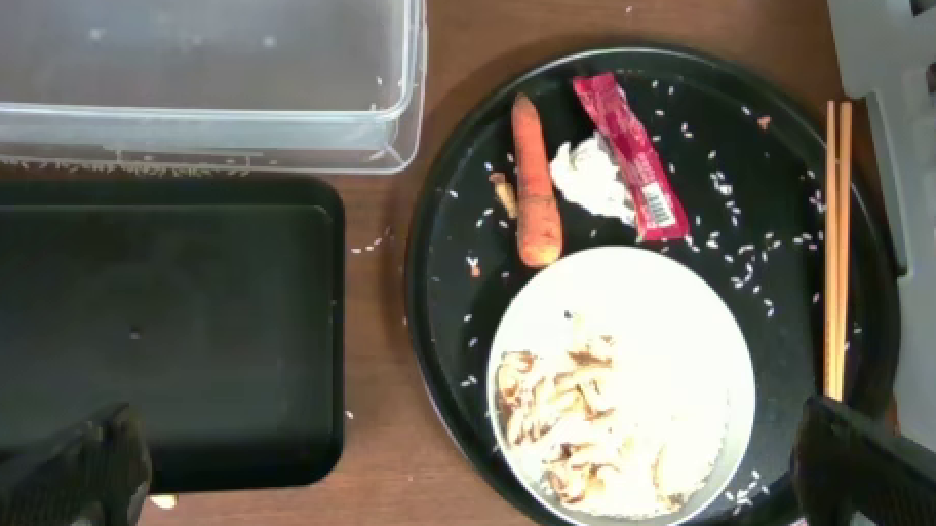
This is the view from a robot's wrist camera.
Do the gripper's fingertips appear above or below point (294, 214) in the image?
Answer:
below
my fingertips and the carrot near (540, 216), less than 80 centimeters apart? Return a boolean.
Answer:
true
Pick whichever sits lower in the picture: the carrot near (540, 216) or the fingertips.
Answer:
the fingertips
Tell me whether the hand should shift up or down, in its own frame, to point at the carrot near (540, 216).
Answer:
down
